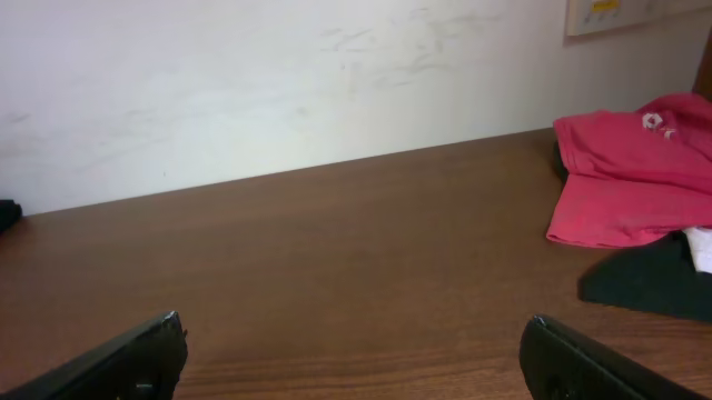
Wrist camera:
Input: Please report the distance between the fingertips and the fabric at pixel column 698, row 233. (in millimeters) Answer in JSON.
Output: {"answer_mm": 368}
